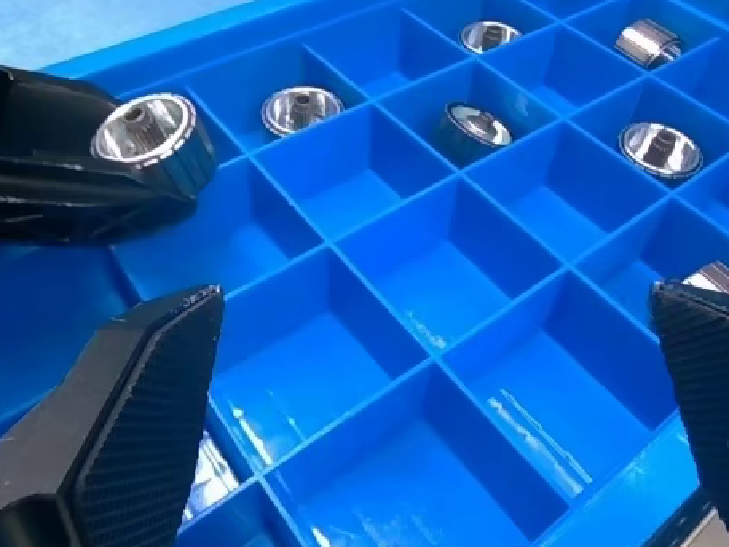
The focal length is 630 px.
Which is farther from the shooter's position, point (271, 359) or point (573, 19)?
point (573, 19)

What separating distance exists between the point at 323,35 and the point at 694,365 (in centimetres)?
21.3

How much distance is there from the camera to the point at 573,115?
237 mm

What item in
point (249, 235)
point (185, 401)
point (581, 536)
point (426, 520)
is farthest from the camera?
point (249, 235)

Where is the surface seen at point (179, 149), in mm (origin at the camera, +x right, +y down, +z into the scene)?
(-54, -37, 183)

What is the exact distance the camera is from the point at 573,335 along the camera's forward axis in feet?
0.67

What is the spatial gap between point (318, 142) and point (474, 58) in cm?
7.9

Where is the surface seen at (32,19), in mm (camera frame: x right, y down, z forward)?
(-184, -141, 339)

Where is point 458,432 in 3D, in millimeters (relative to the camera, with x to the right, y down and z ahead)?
(26, 44, 179)

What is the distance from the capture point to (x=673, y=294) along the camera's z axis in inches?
3.86

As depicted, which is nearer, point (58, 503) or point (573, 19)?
point (58, 503)

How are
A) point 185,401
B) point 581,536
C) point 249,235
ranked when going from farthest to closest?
point 249,235 → point 581,536 → point 185,401

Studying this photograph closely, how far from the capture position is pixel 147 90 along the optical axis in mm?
225

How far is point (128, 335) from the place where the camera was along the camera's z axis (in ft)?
0.26

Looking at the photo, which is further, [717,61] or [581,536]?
[717,61]

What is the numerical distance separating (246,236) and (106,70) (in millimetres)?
75

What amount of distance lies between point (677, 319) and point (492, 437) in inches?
3.10

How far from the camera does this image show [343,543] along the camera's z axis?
0.572 feet

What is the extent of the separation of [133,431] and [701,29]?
0.29 metres

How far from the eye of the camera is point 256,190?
0.22 meters

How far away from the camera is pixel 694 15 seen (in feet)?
0.87

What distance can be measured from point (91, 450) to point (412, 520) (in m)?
0.13

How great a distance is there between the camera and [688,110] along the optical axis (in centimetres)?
24.2
